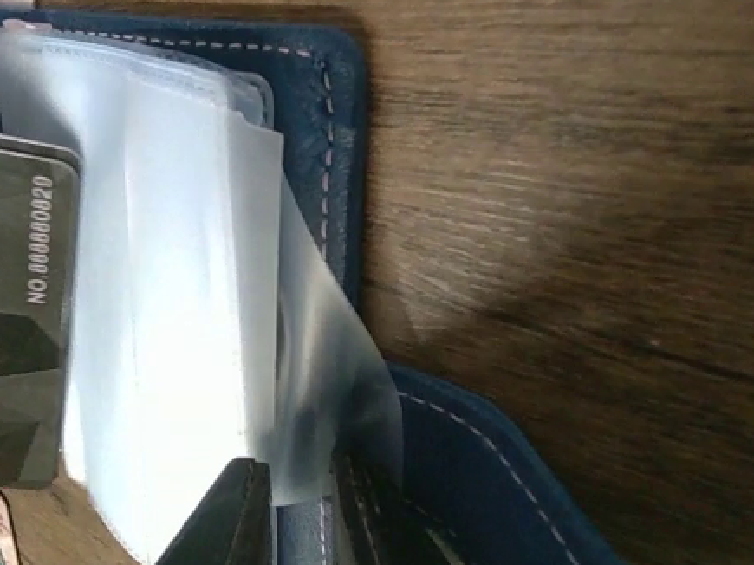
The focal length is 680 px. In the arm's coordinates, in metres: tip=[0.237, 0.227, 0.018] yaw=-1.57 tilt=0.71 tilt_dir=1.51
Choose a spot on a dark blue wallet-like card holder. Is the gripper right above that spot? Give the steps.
Dark blue wallet-like card holder: pixel (539, 562)
Going straight down, the gripper lands at: (302, 498)
Error right in the image ~ 0.032 m
Error up in the image ~ 0.010 m, after correcting for the viewing angle (in raw pixels, the point is below the landing spot)
Image right, in the arm's axes = (cos(yaw), sin(yaw)) = (cos(-1.57), sin(-1.57)) = (0.001, -1.000)
Image up, in the arm's axes = (-sin(yaw), cos(yaw)) = (1.000, 0.001)
Move = error right * image right + error up * image up = 0.032 * (0.001, -1.000) + 0.010 * (1.000, 0.001) = (0.010, -0.032) m
Goal = tip + move = (0.237, 0.227) + (0.010, -0.032) = (0.247, 0.195) m
Distance to move = sqrt(0.010**2 + (-0.032)**2) = 0.034 m
Lined up (within 0.02 m)? 0.034 >= 0.02, so no
